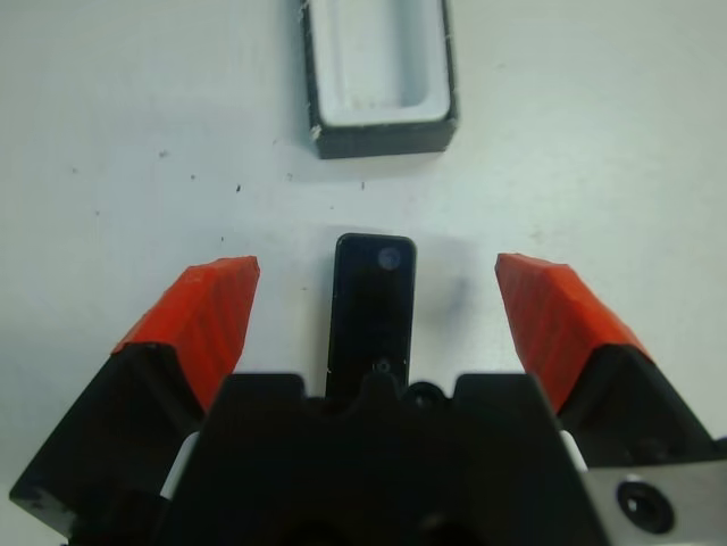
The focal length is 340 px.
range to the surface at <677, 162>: 127 mm.
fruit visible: No.
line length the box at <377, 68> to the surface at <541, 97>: 63 mm.
